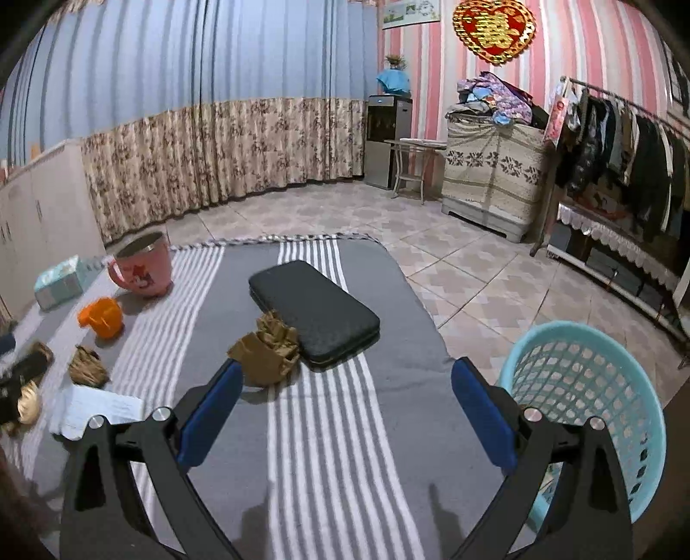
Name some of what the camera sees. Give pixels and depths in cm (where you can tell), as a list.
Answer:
- black case (315, 312): 25.3 cm
- crumpled brown paper (268, 353): 18.3 cm
- teal mesh basket (587, 414)

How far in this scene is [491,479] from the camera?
12.5 centimetres

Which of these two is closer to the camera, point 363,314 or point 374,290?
point 363,314

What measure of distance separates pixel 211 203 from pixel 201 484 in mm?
2478

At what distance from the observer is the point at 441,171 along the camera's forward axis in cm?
212.5

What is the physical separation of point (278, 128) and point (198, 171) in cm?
84.3

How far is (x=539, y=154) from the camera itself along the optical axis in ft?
4.103

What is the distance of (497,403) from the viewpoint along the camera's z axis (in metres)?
0.071

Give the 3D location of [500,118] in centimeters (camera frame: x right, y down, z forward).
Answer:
(103.3, -110.0, 129.8)

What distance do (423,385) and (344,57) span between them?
9.912ft

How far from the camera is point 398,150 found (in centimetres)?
228.8

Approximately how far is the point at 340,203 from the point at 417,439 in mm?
2150

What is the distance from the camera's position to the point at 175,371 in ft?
0.650

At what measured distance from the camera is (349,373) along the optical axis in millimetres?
214

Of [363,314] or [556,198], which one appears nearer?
[363,314]

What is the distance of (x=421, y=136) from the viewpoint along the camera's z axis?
2.353 metres

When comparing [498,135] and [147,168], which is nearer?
[498,135]

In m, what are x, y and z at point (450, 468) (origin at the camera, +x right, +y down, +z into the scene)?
(0.072, 0.127, 0.138)
